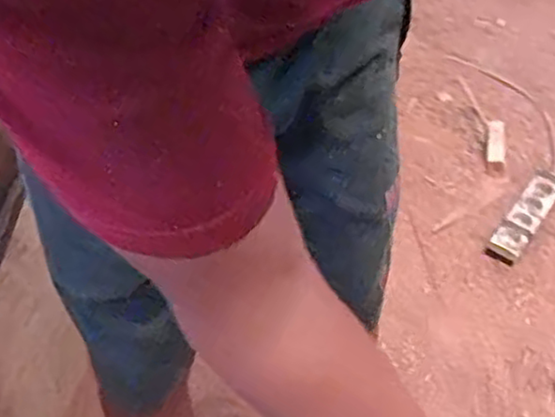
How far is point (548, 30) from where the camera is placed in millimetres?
1996

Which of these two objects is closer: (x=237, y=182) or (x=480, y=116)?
(x=237, y=182)

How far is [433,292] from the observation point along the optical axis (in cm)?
139.8

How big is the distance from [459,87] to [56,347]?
1.201m

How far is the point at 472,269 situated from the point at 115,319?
940 mm

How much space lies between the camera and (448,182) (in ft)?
5.129

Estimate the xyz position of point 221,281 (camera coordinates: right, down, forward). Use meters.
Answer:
(-0.026, 0.034, 0.339)

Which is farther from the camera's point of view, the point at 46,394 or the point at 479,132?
the point at 479,132

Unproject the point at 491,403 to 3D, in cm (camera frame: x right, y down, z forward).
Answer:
(36.4, 33.1, 122.2)

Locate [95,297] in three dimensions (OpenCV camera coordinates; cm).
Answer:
(-16.9, 8.2, 66.0)

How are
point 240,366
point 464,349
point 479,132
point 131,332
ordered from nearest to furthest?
point 240,366
point 131,332
point 464,349
point 479,132

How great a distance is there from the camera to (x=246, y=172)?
282 mm

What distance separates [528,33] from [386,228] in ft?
4.906

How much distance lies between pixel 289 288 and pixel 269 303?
1.4 centimetres

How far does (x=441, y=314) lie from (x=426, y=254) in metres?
0.138

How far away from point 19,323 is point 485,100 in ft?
4.081

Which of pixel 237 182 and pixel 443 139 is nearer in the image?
pixel 237 182

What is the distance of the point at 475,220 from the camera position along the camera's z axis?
1.516 m

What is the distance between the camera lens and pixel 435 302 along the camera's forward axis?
4.538 feet

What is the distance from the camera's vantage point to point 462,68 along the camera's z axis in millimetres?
1903

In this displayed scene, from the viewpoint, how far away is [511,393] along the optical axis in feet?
4.030

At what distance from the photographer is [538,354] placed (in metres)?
1.284

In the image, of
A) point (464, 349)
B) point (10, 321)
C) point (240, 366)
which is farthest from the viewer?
point (464, 349)
